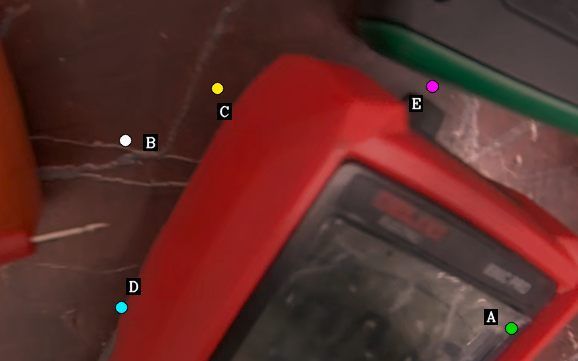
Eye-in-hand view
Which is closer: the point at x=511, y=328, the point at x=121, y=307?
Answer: The point at x=511, y=328, I think.
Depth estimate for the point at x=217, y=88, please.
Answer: Roughly 111 mm.
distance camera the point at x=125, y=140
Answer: I'd say 110 mm.
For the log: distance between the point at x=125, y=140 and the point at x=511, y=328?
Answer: That's roughly 102 mm.
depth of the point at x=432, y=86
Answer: Around 122 mm.
